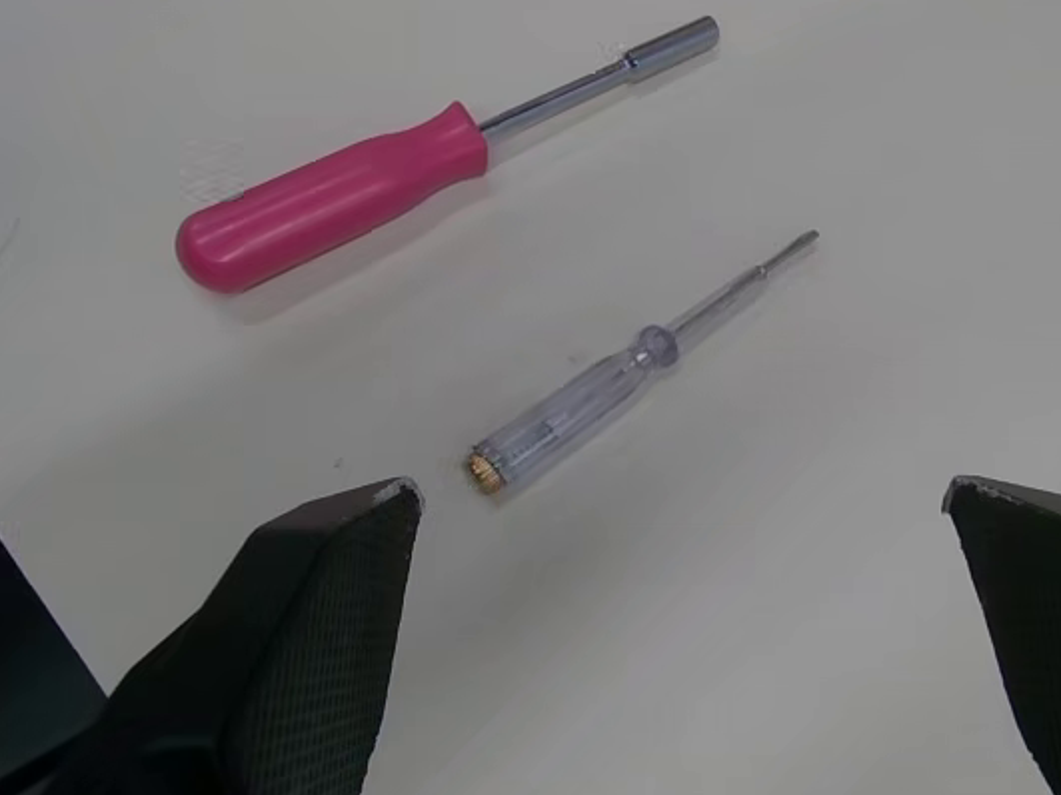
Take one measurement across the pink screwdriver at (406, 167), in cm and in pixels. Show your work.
Actual size ≈ 18.2 cm
Opposite edges: (185, 266), (718, 29)
Size in the image = √((718 − 185)² + (266 − 29)²) = 583 px
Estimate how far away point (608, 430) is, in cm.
23.9
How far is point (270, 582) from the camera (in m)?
0.067
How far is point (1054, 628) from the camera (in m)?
0.079
